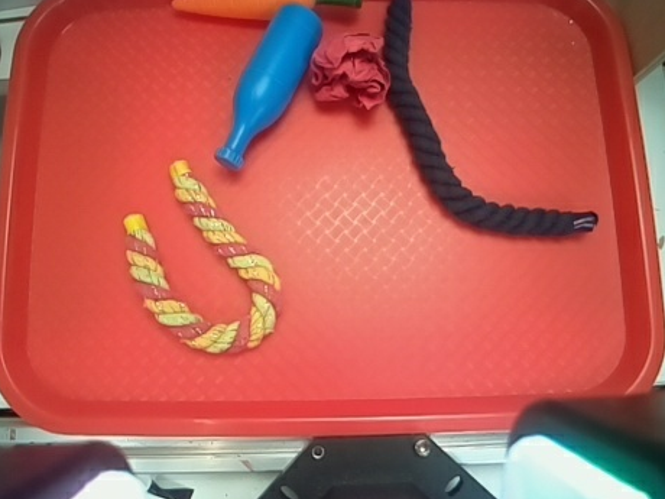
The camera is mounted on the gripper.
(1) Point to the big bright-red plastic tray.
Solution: (327, 344)
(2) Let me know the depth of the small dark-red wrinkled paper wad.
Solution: Roughly 28.2 centimetres.
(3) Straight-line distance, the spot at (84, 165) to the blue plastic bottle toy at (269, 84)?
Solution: Roughly 12.8 centimetres.
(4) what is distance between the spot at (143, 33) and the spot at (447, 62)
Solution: Roughly 20.3 centimetres.
